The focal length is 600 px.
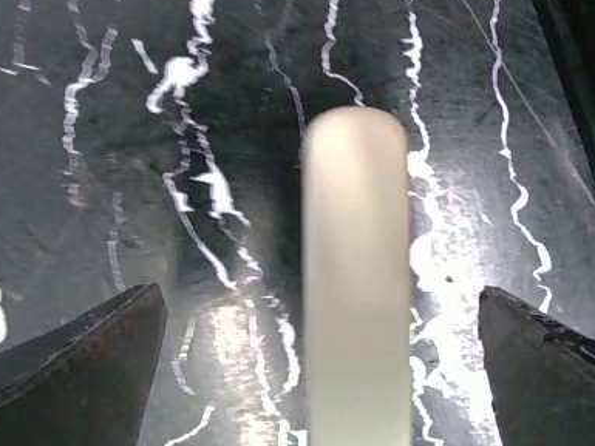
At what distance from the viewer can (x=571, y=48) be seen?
7.05 inches

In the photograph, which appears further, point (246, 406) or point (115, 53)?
point (246, 406)

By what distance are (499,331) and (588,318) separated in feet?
0.314

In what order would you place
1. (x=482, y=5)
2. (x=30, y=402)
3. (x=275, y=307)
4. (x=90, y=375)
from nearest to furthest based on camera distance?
(x=30, y=402) → (x=90, y=375) → (x=482, y=5) → (x=275, y=307)

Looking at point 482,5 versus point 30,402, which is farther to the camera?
point 482,5

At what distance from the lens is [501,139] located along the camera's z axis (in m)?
0.192

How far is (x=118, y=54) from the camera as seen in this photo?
0.191 m

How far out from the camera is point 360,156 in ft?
0.504

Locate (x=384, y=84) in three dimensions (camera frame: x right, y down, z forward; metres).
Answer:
(0.028, -0.044, 0.190)

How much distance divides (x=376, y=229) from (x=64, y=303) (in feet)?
0.377

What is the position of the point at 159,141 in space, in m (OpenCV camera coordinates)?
(-0.044, -0.026, 0.195)

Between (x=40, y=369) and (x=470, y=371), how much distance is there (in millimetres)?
156

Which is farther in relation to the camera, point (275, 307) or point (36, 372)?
point (275, 307)

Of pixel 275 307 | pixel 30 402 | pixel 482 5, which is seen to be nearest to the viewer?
pixel 30 402

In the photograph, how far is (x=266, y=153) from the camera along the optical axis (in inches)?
7.68

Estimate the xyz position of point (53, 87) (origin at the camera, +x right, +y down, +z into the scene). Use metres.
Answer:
(-0.077, -0.043, 0.193)

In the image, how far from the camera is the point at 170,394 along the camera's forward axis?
212 mm

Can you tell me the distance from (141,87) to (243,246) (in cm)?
6.0

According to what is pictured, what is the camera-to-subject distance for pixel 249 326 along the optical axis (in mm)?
206

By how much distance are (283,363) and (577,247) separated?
107mm

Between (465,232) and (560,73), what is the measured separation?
59 millimetres

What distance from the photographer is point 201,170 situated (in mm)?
197

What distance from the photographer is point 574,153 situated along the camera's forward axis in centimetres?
19.2
